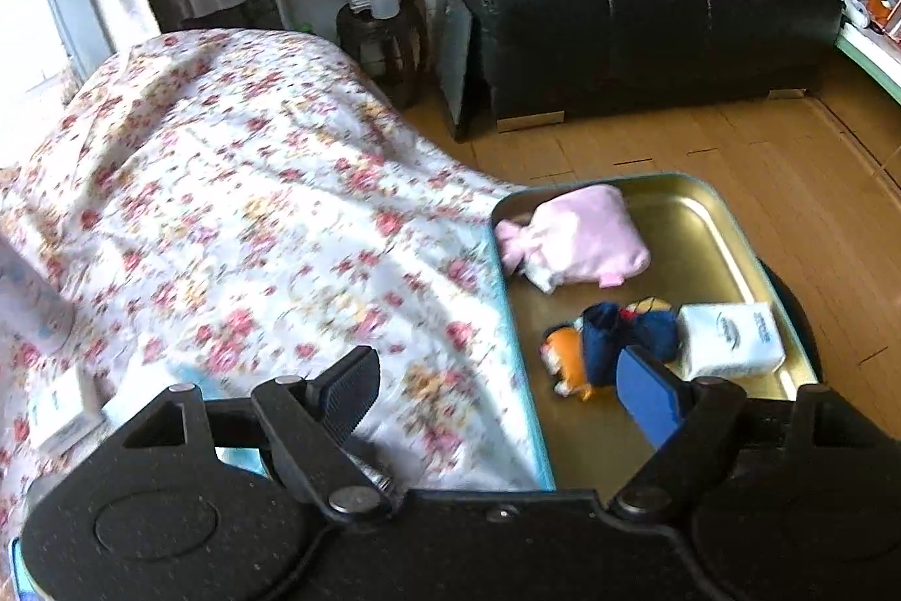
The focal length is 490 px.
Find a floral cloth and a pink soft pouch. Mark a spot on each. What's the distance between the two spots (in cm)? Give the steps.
Floral cloth: pixel (236, 214), depth ~ 38.9 cm
Pink soft pouch: pixel (579, 237), depth ~ 33.6 cm
Gap in the image plane ~ 28.9 cm
Depth gap = 38.9 - 33.6 = 5.3 cm
Total distance = sqrt(gap in the image plane**2 + depth gap**2) = sqrt(28.9**2 + 5.3**2) = 29.4 cm
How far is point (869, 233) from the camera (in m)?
0.85
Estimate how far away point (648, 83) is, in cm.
100.0
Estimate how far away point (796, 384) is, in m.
0.29
